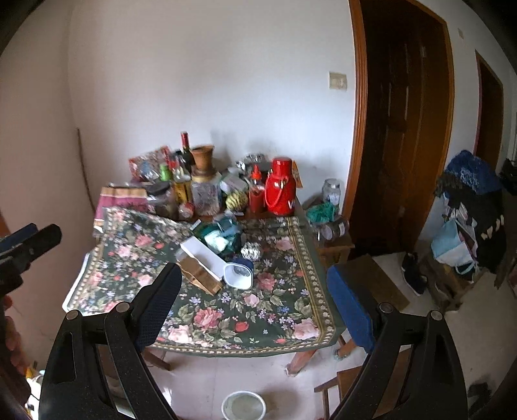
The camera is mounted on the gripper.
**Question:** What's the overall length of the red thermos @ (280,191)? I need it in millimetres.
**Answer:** 195

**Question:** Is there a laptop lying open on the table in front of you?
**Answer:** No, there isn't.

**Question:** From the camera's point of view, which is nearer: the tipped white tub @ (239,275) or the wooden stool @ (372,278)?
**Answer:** tipped white tub

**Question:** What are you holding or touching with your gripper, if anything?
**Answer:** My gripper isn't holding or touching anything.

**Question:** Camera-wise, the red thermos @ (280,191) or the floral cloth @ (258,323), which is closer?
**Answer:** floral cloth

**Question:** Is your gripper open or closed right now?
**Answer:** Open

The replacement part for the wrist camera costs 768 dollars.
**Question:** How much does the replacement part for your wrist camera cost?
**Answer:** 768 dollars

